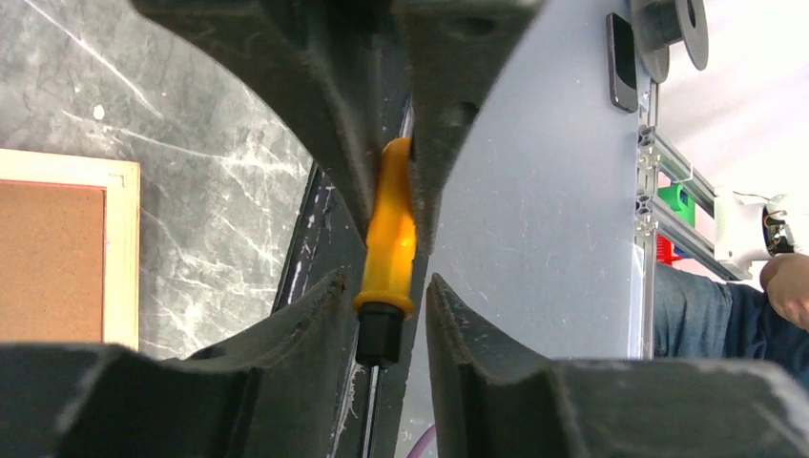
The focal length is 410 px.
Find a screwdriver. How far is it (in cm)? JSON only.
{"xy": [383, 304], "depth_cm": 12.3}
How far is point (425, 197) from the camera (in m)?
0.127
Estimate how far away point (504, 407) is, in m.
0.048
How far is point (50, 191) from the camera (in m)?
0.216
